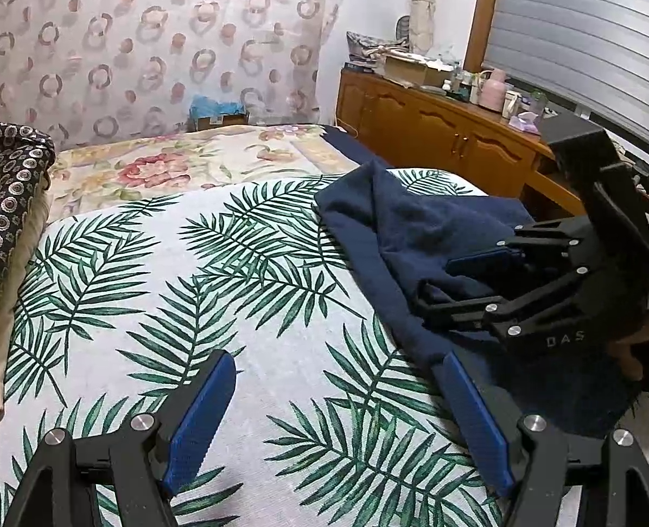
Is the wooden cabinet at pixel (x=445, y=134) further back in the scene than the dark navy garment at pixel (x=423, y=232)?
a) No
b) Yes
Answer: b
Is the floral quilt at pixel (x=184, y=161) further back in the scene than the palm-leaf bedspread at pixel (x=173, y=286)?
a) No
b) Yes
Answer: b
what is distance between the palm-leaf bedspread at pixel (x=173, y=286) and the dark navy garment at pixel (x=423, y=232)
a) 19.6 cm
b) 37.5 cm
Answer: a
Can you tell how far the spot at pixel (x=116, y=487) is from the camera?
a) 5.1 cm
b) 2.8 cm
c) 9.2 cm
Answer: a
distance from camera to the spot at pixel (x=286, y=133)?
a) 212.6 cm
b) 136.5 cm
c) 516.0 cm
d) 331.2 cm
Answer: b
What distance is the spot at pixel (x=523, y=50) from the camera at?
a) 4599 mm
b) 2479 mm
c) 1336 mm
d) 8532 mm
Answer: c
